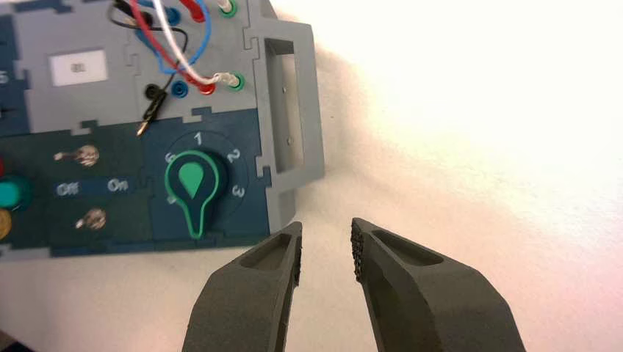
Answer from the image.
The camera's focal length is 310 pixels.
<question>Check: the spot at pixel x=531, y=287 nearer than 13 centimetres to camera?</question>
<answer>Nope</answer>
<question>Checking: how far is the spot at pixel x=189, y=260 from my camera right now (cm)? Spell it out.</question>
<answer>Thirty-five centimetres</answer>
<question>how far away is the spot at pixel x=391, y=87 from the camera in this shot
Report lengths in cm. Spell it out.</question>
<answer>Thirty-two centimetres</answer>
